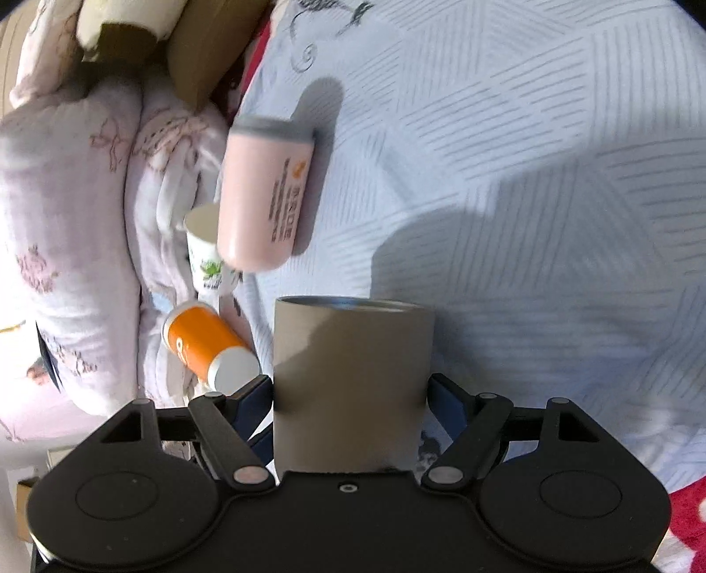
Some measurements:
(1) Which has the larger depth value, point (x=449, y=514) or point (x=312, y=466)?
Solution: Point (x=312, y=466)
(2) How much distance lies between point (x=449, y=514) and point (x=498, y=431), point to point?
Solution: About 3.1 cm
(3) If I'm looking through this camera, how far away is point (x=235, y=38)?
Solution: About 29.0 cm
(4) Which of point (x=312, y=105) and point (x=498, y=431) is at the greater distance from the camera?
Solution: Point (x=312, y=105)
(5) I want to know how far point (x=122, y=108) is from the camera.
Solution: About 28.6 cm
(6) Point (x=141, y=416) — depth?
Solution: About 7.2 cm
